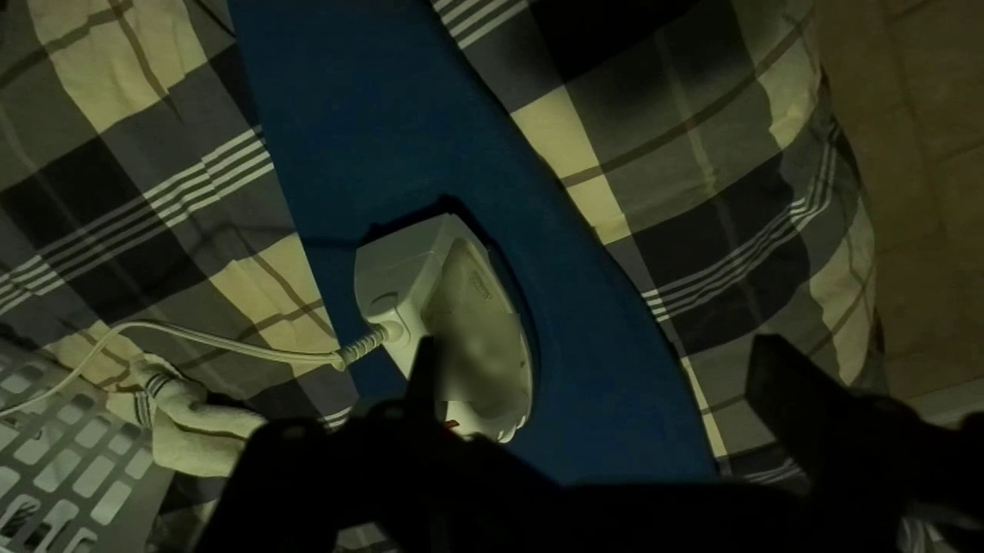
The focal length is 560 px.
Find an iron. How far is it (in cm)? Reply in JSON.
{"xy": [403, 266], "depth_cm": 41.6}
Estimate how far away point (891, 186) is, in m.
1.160
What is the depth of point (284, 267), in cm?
55.6
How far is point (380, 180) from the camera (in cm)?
47.1
